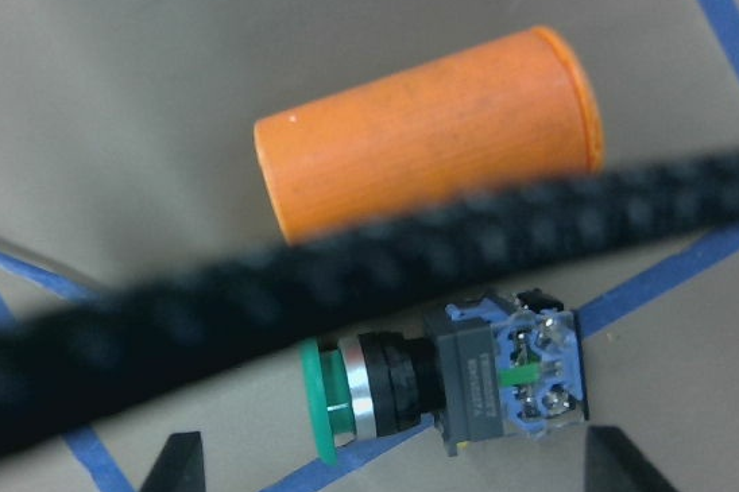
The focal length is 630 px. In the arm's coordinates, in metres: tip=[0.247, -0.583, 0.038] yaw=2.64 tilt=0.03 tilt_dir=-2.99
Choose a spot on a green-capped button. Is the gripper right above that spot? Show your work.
Green-capped button: pixel (445, 386)
Spot straight below the gripper: (385, 426)
Offset right in the image ≈ 0.017 m
Offset up in the image ≈ 0.010 m
Image right, in the arm's axes = (cos(yaw), sin(yaw)) = (cos(2.64), sin(2.64)) = (-0.877, 0.481)
Image up, in the arm's axes = (-sin(yaw), cos(yaw)) = (-0.481, -0.877)
Move = offset right × image right + offset up × image up = 0.017 × (-0.877, 0.481) + 0.010 × (-0.481, -0.877) = (-0.020, -0.001) m
New position = tip + move = (0.247, -0.583) + (-0.020, -0.001) = (0.227, -0.584) m
Length of the move = √((-0.020)² + (-0.001)²) = 0.02002 m
Lined up (within 0.02 m)? 0.02002 ≥ 0.02, so no
